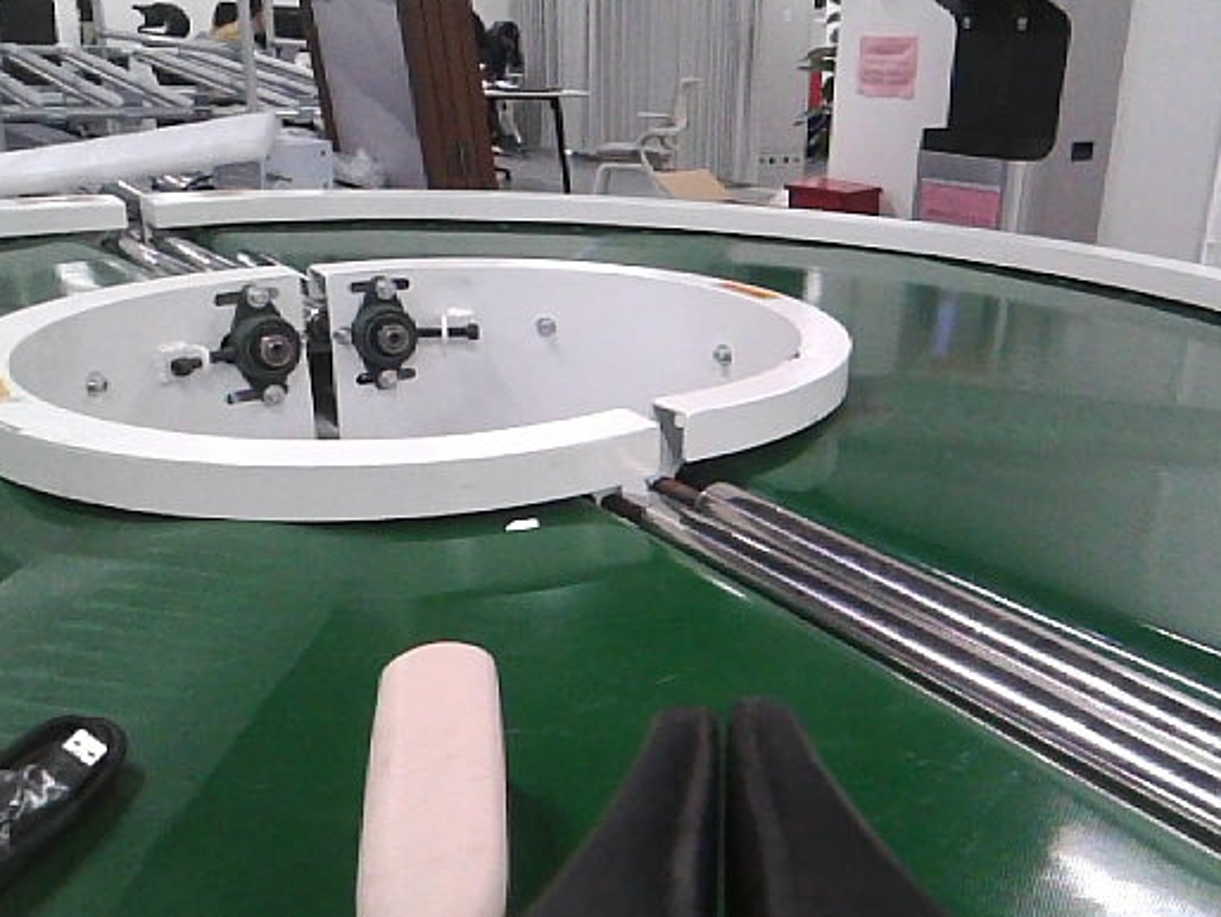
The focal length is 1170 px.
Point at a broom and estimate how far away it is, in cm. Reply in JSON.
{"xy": [433, 823], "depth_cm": 30.8}
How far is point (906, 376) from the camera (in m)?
0.978
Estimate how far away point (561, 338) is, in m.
1.163
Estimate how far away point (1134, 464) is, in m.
0.780
